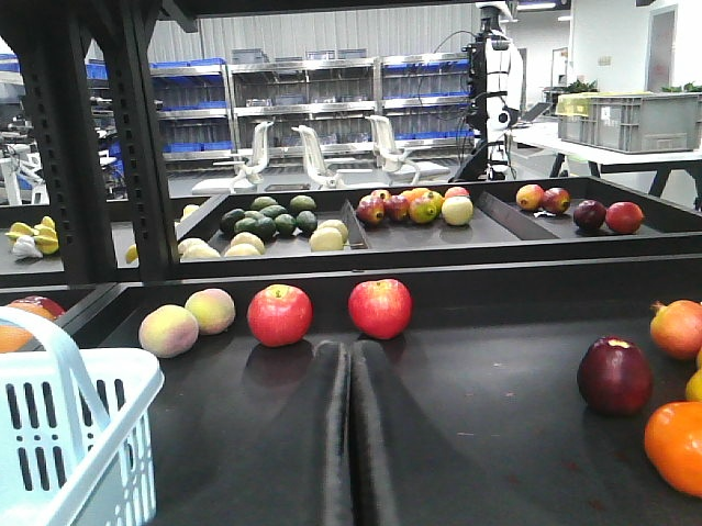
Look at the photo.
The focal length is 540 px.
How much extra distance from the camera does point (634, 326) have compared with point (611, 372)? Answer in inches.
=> 9.7 in more distance.
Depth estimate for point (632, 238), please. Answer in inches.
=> Its depth is about 40.5 in.
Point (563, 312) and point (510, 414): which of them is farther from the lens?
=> My answer is point (563, 312).
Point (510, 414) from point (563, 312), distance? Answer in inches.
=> 13.0 in
